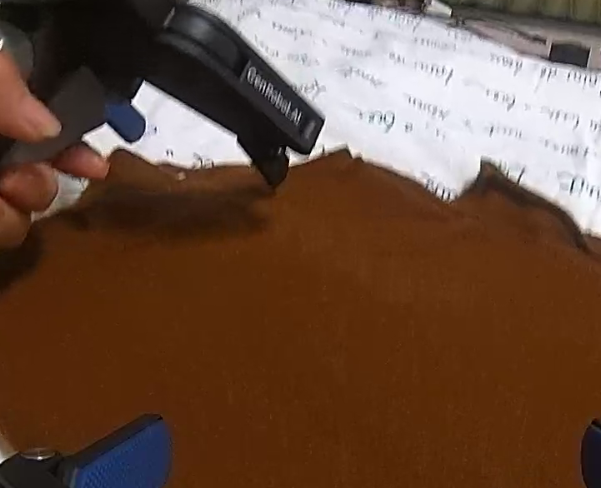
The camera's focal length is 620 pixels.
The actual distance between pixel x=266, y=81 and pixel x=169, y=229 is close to 9.4 centimeters.
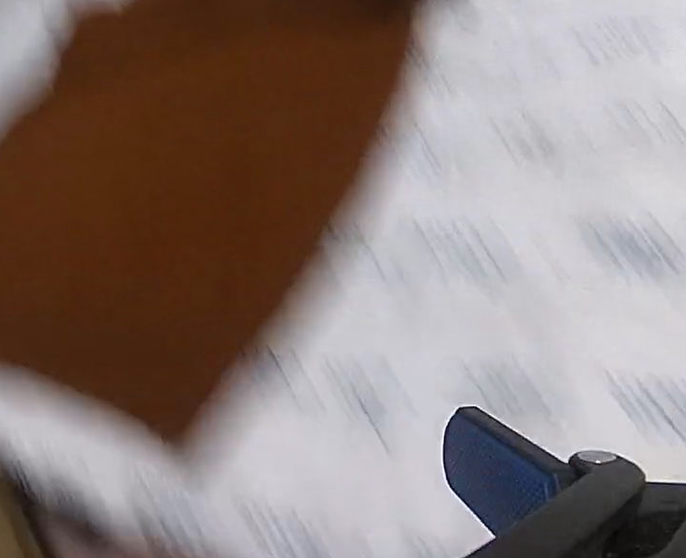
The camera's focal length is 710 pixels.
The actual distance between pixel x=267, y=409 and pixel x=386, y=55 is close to 23.0 centimeters.
